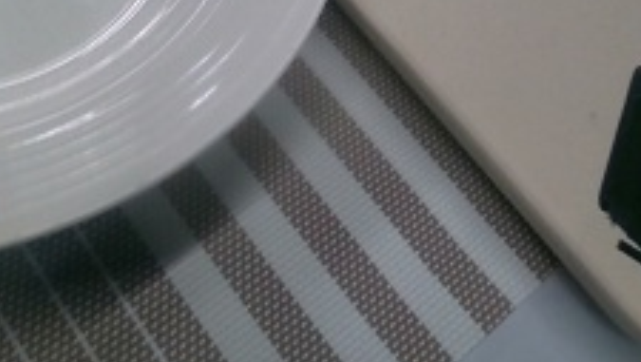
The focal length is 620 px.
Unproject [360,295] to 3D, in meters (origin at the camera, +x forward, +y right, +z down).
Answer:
(0.163, 0.010, 0.029)

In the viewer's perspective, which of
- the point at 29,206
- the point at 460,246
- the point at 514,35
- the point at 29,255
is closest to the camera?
the point at 29,206

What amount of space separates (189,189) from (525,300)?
0.094 m

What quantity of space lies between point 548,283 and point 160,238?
105mm

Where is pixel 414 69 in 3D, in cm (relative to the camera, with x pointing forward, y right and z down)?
(18.2, 2.7, -3.2)

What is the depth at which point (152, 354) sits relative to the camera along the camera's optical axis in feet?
0.480

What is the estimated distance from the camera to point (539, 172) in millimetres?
185

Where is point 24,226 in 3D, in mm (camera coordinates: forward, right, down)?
(119, -59, 9)

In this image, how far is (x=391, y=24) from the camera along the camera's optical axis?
0.191m

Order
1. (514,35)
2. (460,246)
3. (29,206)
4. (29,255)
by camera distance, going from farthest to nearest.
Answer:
(514,35), (460,246), (29,255), (29,206)

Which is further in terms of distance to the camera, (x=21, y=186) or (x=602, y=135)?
(x=602, y=135)

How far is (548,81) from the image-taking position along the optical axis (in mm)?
196

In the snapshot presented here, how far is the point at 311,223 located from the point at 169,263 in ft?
0.127

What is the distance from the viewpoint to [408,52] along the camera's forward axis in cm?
18.3

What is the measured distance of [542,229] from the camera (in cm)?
17.6

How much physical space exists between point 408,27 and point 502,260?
7.4cm

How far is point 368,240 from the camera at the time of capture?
0.169 metres

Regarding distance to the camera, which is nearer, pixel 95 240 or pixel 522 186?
pixel 95 240

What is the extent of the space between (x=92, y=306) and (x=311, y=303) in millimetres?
54

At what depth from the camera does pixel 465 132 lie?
0.589 feet

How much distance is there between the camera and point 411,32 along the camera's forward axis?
19.1 centimetres

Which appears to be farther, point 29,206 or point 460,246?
point 460,246

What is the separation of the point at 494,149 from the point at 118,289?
10.8cm
